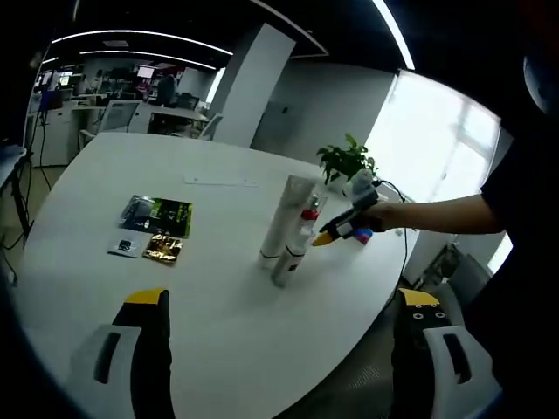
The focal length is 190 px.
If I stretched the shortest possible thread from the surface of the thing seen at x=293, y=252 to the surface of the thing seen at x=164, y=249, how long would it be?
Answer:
around 0.17 m
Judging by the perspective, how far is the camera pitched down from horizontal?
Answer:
around 25 deg
